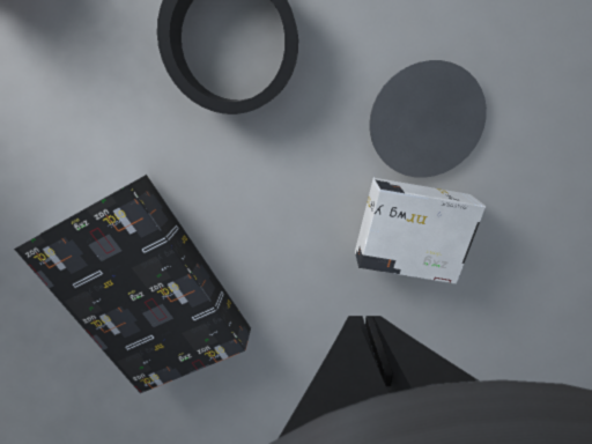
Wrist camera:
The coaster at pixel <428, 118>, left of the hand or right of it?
right

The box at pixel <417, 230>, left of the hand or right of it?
right

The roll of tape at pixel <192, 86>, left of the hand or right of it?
left

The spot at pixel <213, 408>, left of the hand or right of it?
left

